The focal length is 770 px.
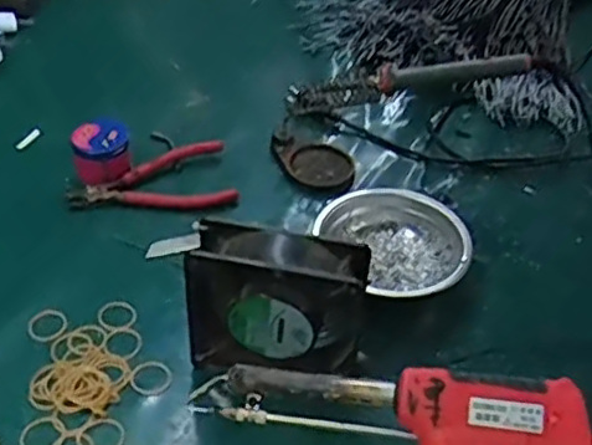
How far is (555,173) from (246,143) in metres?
0.304

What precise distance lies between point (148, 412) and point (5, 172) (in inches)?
12.31

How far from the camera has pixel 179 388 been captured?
55.9cm

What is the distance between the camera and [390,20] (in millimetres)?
891

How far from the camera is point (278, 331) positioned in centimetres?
52.9

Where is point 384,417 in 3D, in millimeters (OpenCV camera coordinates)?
(42, 93, 371)

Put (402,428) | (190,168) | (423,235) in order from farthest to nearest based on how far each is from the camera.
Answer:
1. (190,168)
2. (423,235)
3. (402,428)

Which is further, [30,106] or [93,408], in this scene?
[30,106]

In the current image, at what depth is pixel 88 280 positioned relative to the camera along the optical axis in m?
0.624

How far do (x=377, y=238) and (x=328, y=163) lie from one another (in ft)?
0.389

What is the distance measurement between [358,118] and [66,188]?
30.3cm

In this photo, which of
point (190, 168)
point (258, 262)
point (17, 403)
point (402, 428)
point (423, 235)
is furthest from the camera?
point (190, 168)

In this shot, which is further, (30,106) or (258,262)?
(30,106)

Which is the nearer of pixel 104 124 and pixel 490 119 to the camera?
pixel 104 124

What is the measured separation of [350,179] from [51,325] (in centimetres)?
30.7

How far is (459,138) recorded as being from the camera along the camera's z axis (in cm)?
79.7

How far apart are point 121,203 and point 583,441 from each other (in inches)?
18.72

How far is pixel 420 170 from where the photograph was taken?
0.767 metres

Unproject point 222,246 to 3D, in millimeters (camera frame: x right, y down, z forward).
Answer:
(-50, 17, 525)

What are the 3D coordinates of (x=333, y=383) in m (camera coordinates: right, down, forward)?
(0.018, 0.079, 0.379)

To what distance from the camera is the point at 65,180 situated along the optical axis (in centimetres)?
72.3

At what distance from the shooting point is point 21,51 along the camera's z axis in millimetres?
872

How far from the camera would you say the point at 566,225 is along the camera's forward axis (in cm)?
69.2
